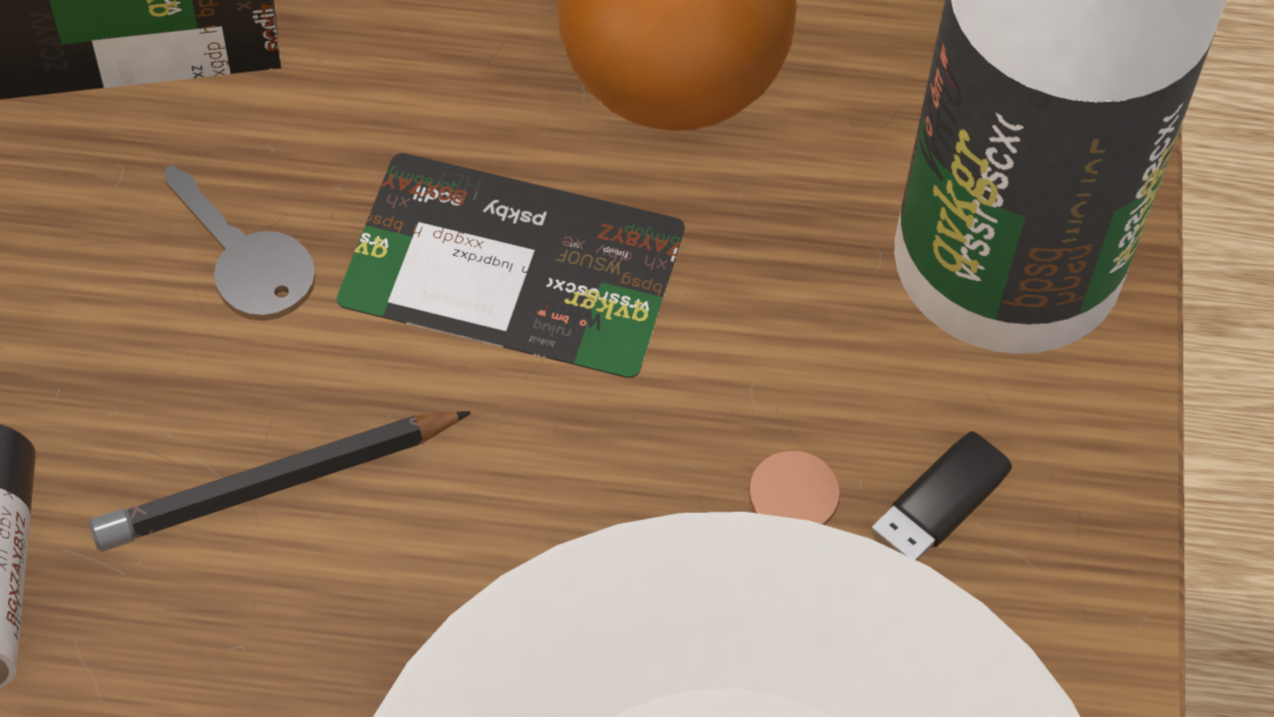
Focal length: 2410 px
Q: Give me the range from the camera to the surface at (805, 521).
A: 60.4 cm
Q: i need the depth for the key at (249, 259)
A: 66.3 cm
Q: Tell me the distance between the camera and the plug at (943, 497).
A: 62.5 cm
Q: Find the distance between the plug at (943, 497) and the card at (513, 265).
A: 13.6 cm
